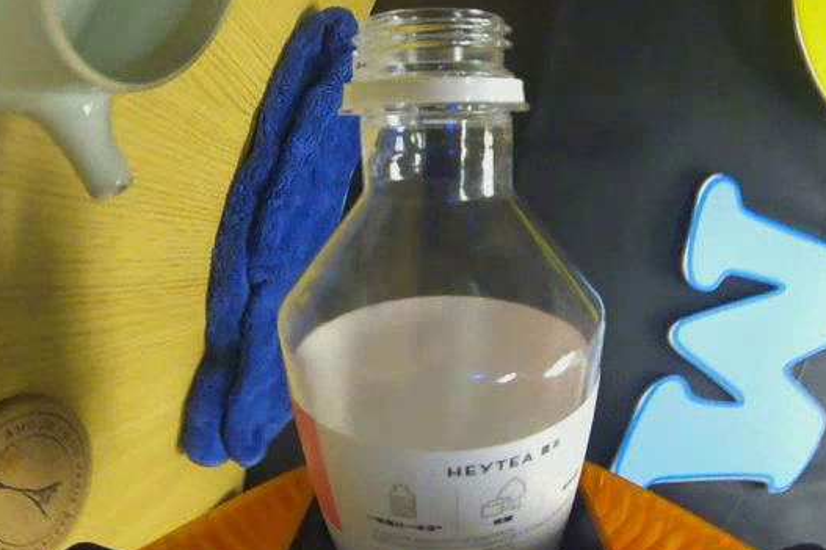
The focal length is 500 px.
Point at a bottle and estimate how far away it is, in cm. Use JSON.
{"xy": [438, 309], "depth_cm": 7.8}
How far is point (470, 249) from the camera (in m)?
0.082
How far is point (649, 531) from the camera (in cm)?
9.0
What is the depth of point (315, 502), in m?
0.111
